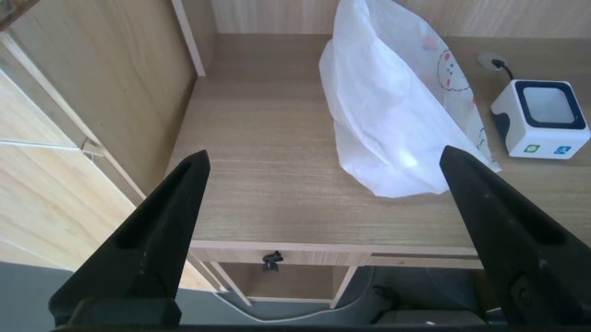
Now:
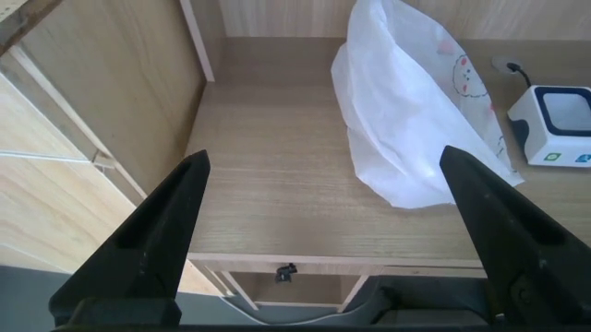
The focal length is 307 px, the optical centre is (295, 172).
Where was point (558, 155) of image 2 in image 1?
[537, 147]
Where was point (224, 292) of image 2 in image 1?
[218, 288]
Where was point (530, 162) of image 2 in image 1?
[511, 154]
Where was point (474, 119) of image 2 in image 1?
[456, 112]
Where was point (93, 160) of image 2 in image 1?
[82, 147]
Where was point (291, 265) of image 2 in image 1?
[276, 252]
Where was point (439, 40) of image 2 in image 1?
[423, 35]
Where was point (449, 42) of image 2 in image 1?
[433, 38]
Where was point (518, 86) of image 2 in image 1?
[502, 81]
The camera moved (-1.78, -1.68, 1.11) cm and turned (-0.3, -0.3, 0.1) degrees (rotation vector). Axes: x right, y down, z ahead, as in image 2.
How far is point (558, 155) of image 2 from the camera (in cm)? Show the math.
Same point in image 1: (537, 147)
Lens distortion: small
Corrected for the turn = (537, 147) rotated by (0.3, 0.3, -0.1) degrees = (540, 145)
Disparity in x = 540 - 558 = -18 px
Pixels from centre = 540 - 295 = 245 px
Depth = (focal length * move right - pixels from centre * move ahead) / disparity = (307 * (-1.78) - 245 * 1.11) / (-18) = (-546.46 - 271.95) / (-18) = -818.41 / (-18) = 45.5 cm
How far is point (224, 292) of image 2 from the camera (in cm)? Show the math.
Same point in image 1: (218, 288)
Lens distortion: small
Corrected for the turn = (218, 288) rotated by (0.3, 0.3, -0.1) degrees = (220, 286)
Disparity in y = 286 - 292 = -6 px, too small to triangulate
Depth ≈ 96.4 cm
